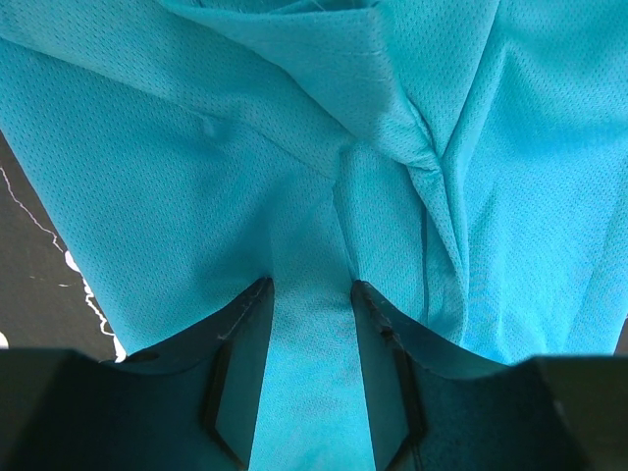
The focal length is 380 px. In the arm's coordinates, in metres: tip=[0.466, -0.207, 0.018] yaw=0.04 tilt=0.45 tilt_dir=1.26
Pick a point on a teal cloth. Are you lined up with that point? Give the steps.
Teal cloth: at (428, 151)
Going straight down, the gripper lands at: (310, 288)
Error right in the picture: about 0.036 m
Error up in the picture: about 0.055 m
Picture right, in the arm's axes = (cos(yaw), sin(yaw)) = (cos(0.04), sin(0.04)) = (0.999, 0.040)
Picture up, in the arm's axes = (-sin(yaw), cos(yaw)) = (-0.040, 0.999)
Move = error right * picture right + error up * picture up = 0.036 * (0.999, 0.040) + 0.055 * (-0.040, 0.999) = (0.034, 0.056) m
New position = tip + move = (0.466, -0.207) + (0.034, 0.056) = (0.500, -0.151) m
Length of the move = sqrt(0.034^2 + 0.056^2) = 0.066 m
Lined up (within 0.02 m)? 0.066 >= 0.02, so no
